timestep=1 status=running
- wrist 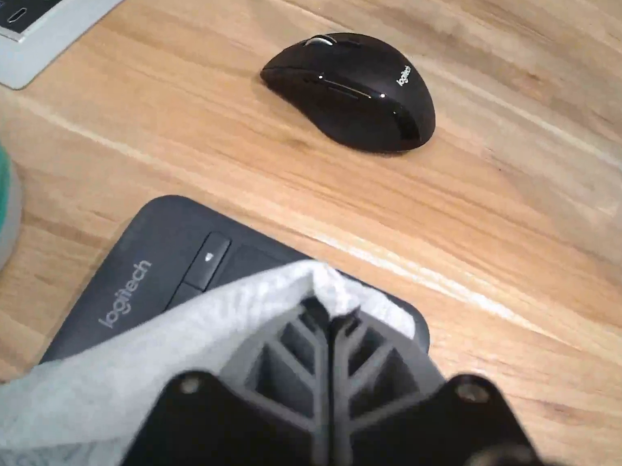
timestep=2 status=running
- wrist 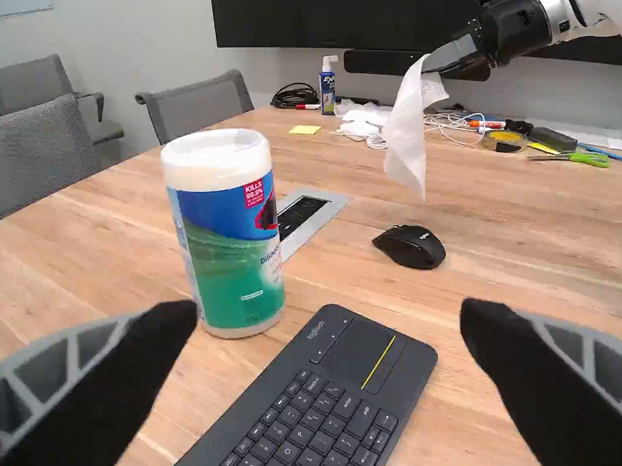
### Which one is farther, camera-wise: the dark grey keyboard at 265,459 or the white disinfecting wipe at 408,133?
The white disinfecting wipe

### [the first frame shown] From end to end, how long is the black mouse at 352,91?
Around 9.5 cm

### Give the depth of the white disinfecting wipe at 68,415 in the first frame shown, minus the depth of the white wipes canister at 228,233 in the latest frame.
-26.0 cm

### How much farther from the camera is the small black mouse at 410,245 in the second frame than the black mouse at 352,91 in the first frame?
32.9 cm

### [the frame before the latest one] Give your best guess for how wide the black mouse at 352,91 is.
Around 6.4 cm

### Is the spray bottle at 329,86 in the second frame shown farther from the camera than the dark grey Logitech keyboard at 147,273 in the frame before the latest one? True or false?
True

